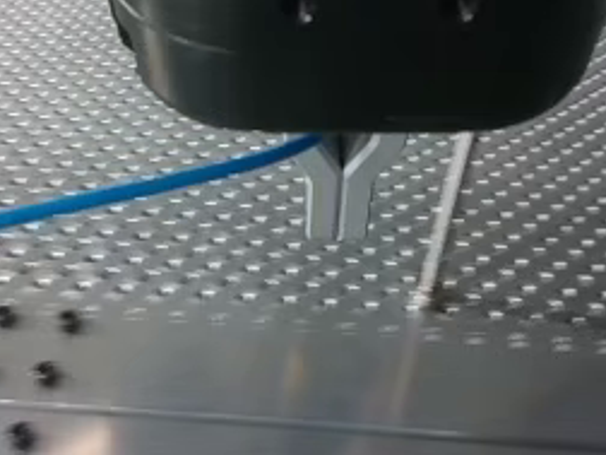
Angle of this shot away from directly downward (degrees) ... 51
